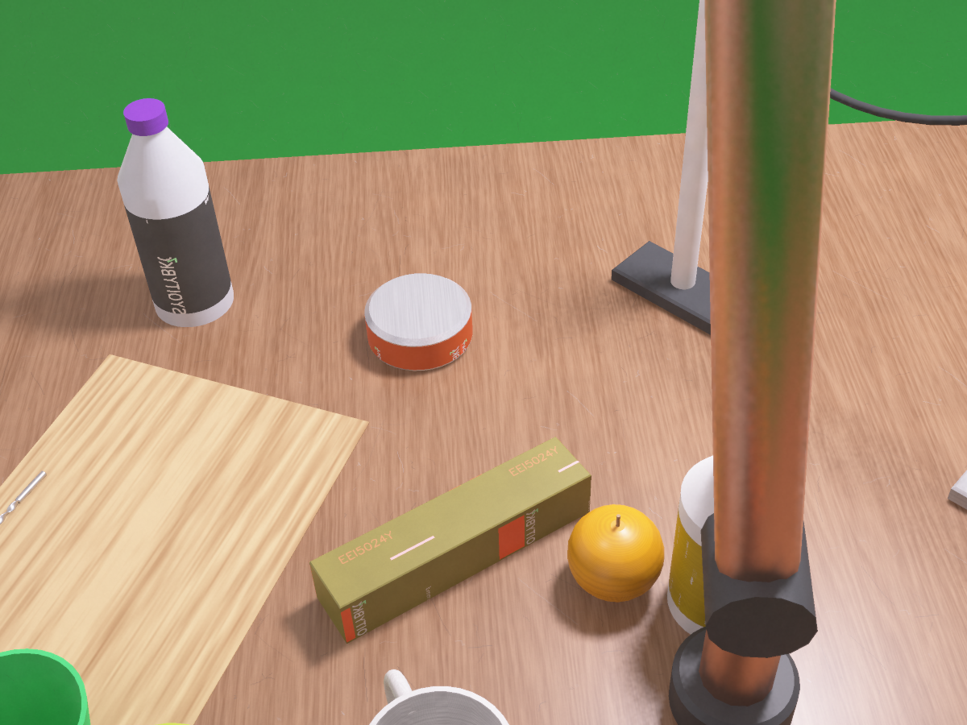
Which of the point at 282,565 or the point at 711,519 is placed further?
the point at 282,565

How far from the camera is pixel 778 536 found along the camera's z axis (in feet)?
1.973

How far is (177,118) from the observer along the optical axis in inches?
97.18

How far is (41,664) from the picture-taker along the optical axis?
2.327 ft

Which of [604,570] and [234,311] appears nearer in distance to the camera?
[604,570]

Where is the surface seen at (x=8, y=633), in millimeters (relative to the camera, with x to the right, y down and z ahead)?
(-312, 178, 804)

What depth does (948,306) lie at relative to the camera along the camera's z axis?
100.1 cm

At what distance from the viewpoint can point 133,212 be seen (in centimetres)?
93.4

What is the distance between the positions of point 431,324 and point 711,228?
1.575ft

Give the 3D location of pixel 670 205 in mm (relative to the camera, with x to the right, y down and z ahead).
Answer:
(169, -142, 1106)

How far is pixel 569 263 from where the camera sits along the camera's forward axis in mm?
1054

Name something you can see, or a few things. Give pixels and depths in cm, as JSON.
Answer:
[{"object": "can", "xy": [418, 321], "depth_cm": 95.5}]

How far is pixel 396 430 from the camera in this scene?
922mm

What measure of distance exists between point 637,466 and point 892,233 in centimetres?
35.8

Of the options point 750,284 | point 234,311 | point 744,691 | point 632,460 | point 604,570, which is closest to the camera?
point 750,284

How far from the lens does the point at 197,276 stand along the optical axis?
978 millimetres

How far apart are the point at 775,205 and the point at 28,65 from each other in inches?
98.20

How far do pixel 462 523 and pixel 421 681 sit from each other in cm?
10.4
